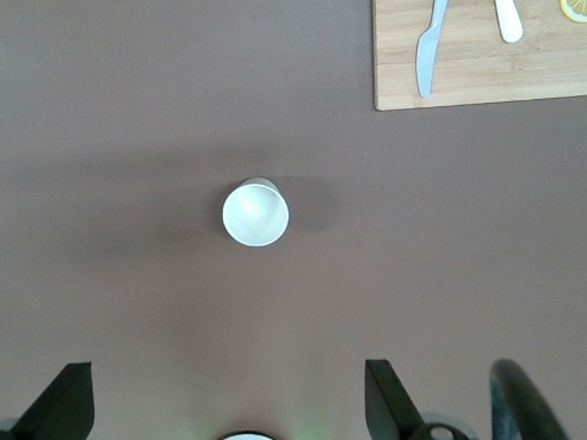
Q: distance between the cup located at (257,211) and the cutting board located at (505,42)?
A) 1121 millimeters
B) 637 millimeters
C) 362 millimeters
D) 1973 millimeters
C)
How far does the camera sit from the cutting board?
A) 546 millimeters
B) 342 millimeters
A)
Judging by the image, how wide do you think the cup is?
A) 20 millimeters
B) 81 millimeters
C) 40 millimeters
B)
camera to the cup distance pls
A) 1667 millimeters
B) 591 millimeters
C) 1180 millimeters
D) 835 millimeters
B)
